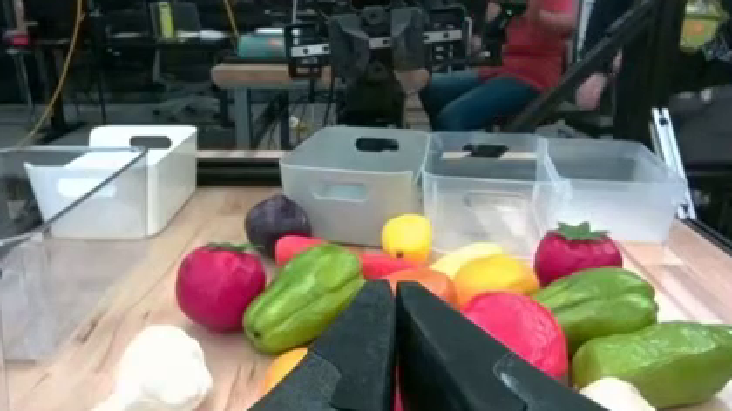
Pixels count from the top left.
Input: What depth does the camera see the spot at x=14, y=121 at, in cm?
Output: 404 cm
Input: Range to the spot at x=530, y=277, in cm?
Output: 43 cm
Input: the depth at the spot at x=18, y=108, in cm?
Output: 405 cm
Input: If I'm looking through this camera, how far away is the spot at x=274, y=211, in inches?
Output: 21 in
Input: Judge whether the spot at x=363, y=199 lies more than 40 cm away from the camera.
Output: yes
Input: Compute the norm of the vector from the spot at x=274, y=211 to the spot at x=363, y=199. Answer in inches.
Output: 3 in
